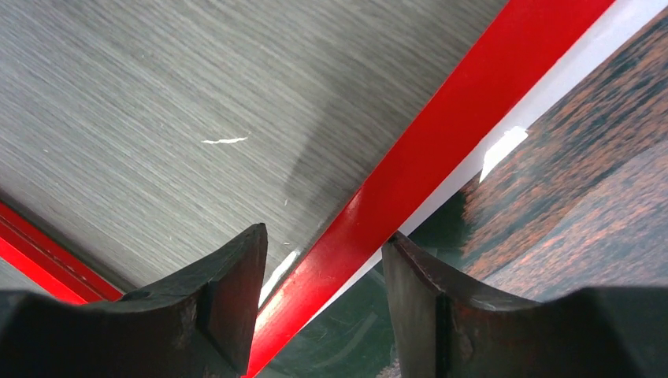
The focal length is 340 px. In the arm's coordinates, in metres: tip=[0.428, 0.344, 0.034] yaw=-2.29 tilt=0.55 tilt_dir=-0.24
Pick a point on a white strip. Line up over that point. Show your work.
White strip: pixel (627, 16)
Spot straight below the gripper: (323, 234)
Gap right in the image: about 0.093 m
Gap up in the image: about 0.085 m
Image right, in the arm's axes = (cos(yaw), sin(yaw)) = (cos(-2.29), sin(-2.29)) = (-0.659, -0.752)
Image up, in the arm's axes = (-sin(yaw), cos(yaw)) = (0.752, -0.659)
Move = gap right * image right + gap up * image up = 0.093 * (-0.659, -0.752) + 0.085 * (0.752, -0.659) = (0.003, -0.126) m
Target = tip + move = (0.428, 0.344) + (0.003, -0.126) = (0.431, 0.218) m
Length of the move = sqrt(0.003^2 + (-0.126)^2) = 0.126 m
Lined up already (within 0.02 m)? 0.126 >= 0.02, so no
